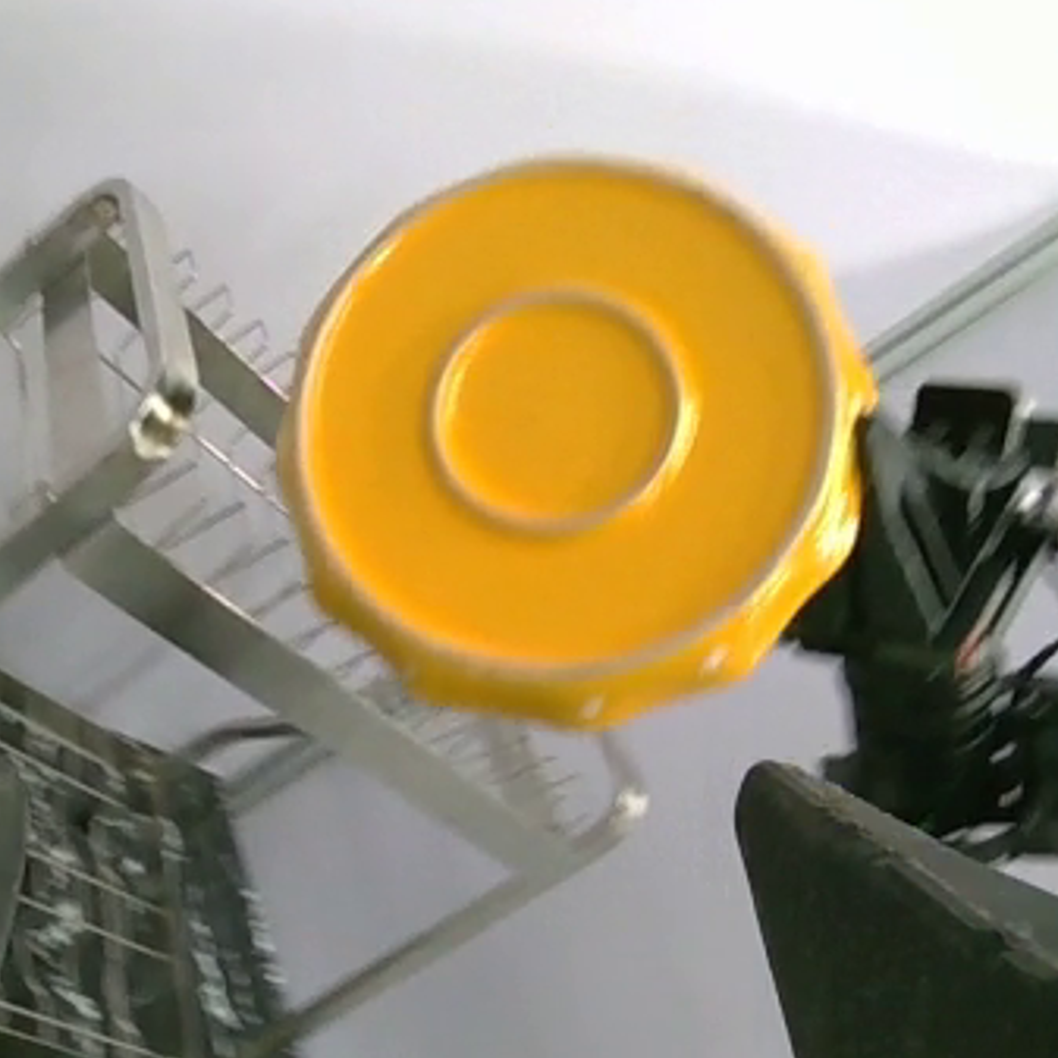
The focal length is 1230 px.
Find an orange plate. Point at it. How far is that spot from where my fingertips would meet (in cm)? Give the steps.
Where the fingertips would meet: at (390, 801), depth ≈ 14.9 cm
Orange plate: at (566, 450), depth ≈ 37.5 cm
Ahead = object depth - fingertip depth = 37.5 - 14.9 = 22.6 cm
Right of the fingertips ≈ 5.1 cm
Down from the fingertips ≈ -7.8 cm
Straight-line distance = √(ahead² + right² + down²) = √(22.6² + 5.1² + (-7.8)²) = 24.4 cm
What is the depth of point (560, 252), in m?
0.387
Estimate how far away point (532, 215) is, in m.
0.392
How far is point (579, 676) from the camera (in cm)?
36.1
